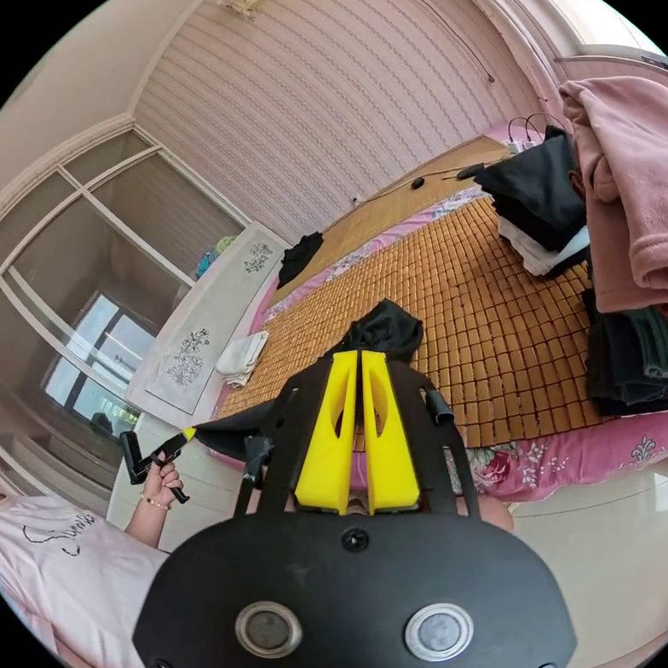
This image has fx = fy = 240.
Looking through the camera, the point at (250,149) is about 6 feet away.
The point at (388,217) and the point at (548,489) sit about 4 feet from each other.
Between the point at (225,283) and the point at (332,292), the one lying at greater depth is the point at (225,283).
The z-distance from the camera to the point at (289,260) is 7 feet.
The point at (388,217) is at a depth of 4 feet.
